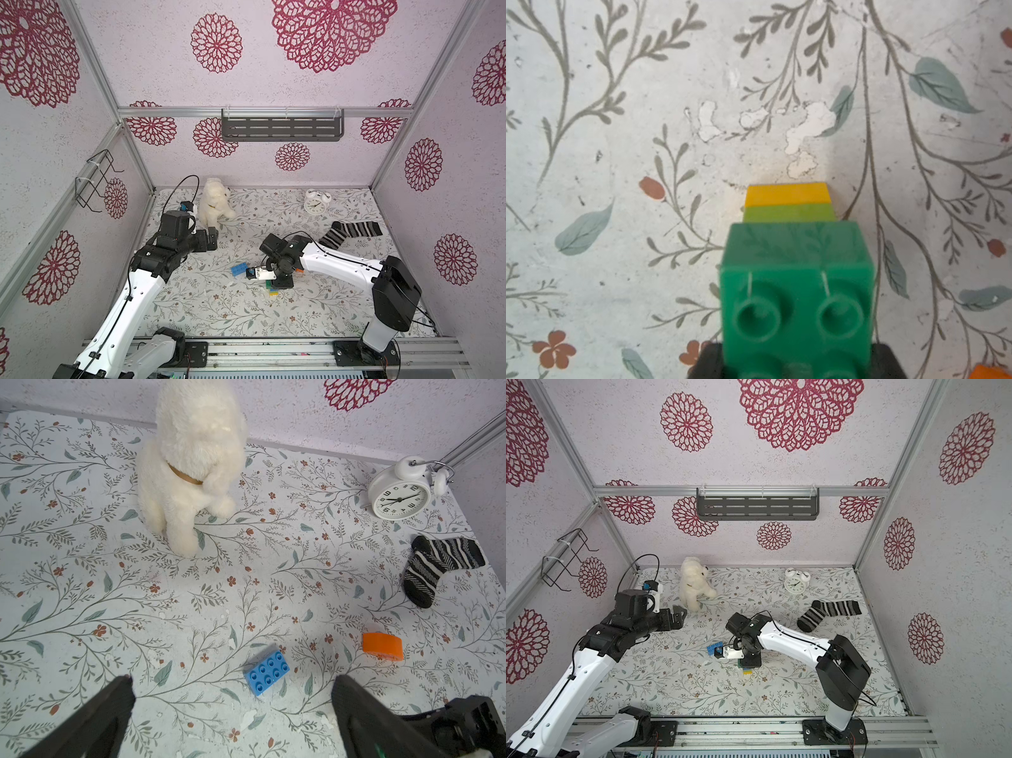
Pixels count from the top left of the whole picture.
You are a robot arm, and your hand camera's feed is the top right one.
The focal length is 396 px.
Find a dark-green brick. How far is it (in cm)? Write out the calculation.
Pixel: (797, 317)
Endpoints: (725, 362), (869, 363)
Size in pixels = √((869 - 725)² + (363 - 362)²) = 144 px
True size ≈ 3.0 cm
Depth = focal length × true size / size in pixels = 396 × 3.0 / 144 = 8.2 cm
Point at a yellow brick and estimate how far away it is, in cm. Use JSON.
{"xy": [788, 194], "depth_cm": 15.4}
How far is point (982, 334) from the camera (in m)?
0.185
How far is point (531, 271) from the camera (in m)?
0.166
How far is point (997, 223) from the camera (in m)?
0.170
